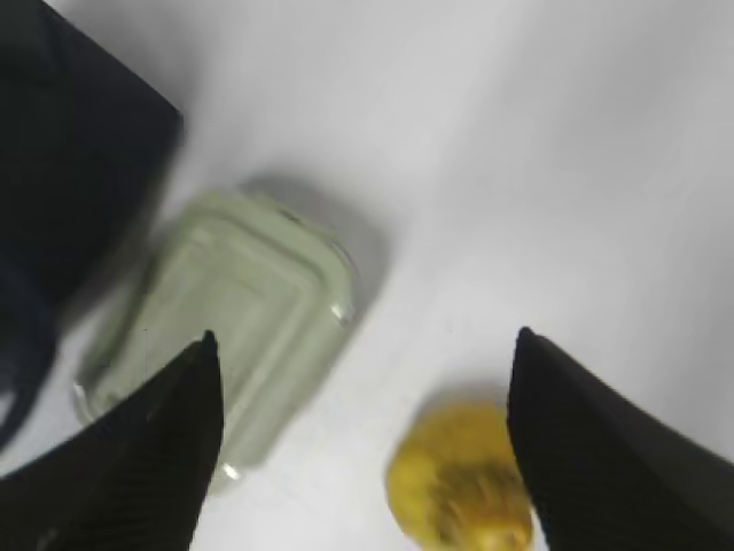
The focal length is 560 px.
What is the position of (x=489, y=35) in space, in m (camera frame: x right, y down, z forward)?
(0.067, -0.124, 0.319)

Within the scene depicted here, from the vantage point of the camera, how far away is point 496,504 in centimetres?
24.6

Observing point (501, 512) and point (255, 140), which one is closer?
point (501, 512)

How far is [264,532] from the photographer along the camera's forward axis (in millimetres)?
322

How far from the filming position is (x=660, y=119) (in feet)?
0.96

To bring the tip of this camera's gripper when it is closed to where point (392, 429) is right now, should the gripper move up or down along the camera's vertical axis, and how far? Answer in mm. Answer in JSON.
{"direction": "down", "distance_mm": 71}

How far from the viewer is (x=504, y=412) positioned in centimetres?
28.9

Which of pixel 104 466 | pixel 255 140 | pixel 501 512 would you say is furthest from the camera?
pixel 255 140

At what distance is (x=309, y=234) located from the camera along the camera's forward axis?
0.28m

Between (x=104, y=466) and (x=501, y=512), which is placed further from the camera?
(x=501, y=512)

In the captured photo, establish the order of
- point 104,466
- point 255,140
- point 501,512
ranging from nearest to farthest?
1. point 104,466
2. point 501,512
3. point 255,140

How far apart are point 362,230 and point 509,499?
0.512ft

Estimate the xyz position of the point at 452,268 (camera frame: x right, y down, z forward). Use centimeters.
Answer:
(4.5, 0.7, 30.8)

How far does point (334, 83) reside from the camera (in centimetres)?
33.5

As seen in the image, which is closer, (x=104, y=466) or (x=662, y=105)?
(x=104, y=466)

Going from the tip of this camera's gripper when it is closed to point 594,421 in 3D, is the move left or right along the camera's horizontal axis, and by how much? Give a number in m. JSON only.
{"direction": "right", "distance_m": 0.034}

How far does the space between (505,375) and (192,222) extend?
18.3 centimetres

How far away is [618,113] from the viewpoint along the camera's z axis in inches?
11.69

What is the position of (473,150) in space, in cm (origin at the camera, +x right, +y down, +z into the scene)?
(5.7, -5.7, 31.2)

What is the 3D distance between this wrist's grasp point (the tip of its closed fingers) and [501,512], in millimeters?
160

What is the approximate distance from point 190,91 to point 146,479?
0.32 metres

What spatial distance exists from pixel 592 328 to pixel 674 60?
0.15m

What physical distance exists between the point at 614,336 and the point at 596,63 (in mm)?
145

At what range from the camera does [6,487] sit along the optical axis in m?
0.07

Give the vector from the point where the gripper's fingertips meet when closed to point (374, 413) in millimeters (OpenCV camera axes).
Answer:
(4, 63, 191)

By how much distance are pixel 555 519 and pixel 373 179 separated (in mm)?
244

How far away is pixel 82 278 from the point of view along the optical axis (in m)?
0.28
